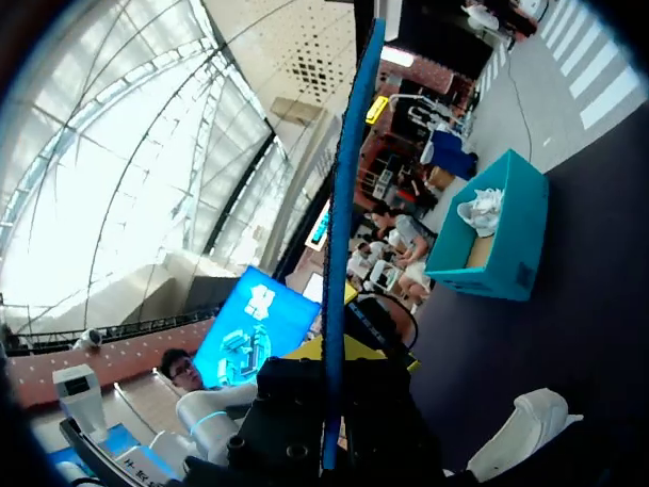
Pixel (238,142) appears at a camera distance of 530 centimeters.
How much farther pixel (330,99) is than pixel (406,279) from the camera: 358 centimeters.
Pixel (335,109) lies at roughly 584 centimeters from the camera.
Given pixel (197,118) and pixel (288,250), the farther one from the lens is pixel (288,250).
